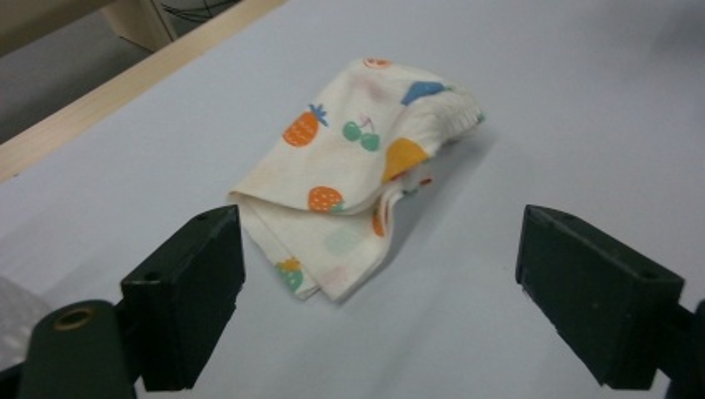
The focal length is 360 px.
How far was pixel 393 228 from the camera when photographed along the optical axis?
0.736ft

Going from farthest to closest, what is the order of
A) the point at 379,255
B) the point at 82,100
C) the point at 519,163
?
the point at 82,100
the point at 519,163
the point at 379,255

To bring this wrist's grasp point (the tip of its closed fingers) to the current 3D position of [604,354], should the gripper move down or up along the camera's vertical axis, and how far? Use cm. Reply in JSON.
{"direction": "down", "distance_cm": 2.3}

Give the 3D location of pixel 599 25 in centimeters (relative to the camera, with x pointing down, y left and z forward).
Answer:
(-17.9, -25.3, 36.6)

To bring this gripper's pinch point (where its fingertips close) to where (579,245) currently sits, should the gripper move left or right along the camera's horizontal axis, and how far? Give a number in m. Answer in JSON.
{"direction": "right", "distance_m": 0.039}

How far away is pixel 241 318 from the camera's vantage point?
21.2cm

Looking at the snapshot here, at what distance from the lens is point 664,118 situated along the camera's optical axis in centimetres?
27.8

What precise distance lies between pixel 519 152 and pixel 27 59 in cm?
269.9

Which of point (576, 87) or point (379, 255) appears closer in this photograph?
point (379, 255)

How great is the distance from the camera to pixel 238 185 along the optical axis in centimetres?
27.3

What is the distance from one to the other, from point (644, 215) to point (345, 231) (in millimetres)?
192

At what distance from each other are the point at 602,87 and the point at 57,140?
0.53m

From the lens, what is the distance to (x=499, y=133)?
0.932 ft

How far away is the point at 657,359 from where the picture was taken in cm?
6.6

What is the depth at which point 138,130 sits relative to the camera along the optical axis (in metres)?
0.33

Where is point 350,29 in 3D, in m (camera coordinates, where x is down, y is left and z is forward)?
(-0.194, 0.003, 0.408)

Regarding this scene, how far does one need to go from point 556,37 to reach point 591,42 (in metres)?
0.03

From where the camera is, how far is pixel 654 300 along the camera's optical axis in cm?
6.3

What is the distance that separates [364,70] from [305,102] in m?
0.06

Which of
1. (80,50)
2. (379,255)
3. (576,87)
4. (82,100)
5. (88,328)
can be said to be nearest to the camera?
(88,328)

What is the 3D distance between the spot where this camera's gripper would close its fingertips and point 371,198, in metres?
0.12

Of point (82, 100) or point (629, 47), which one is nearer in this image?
point (629, 47)

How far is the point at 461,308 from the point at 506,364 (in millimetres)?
35

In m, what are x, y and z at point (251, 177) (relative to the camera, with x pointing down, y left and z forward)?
(-0.018, 0.078, 0.278)

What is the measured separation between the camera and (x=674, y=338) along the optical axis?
0.206 feet

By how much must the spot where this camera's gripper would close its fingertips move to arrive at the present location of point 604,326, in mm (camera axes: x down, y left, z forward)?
(17, -40, -44)
